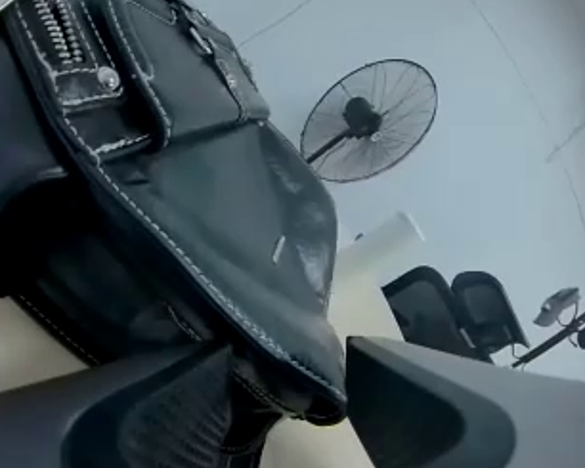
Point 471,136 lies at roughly 155.3 centimetres from the camera.
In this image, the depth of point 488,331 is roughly 80.5 centimetres.
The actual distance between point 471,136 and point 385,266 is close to 158.8 centimetres.
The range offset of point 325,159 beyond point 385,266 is 105.2 centimetres.
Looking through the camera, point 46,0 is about 5.6 centimetres away.
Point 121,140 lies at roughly 8.3 centimetres from the camera.
